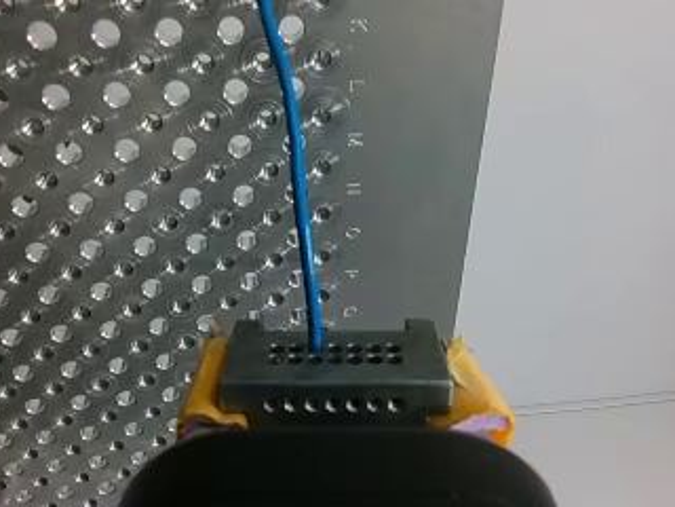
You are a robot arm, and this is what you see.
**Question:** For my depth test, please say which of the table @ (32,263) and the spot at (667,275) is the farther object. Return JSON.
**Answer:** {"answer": "spot at (667,275)"}

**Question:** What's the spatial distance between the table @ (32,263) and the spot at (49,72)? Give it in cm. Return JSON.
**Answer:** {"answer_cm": 7.6}

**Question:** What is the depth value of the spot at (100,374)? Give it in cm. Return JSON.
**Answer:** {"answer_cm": 27.9}

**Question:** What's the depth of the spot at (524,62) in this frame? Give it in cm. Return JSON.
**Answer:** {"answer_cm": 75.6}

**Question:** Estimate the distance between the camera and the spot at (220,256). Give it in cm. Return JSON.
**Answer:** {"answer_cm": 25.6}

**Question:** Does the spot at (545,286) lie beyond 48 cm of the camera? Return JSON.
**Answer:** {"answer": true}

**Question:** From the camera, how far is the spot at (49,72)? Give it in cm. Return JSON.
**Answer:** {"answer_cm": 21.0}

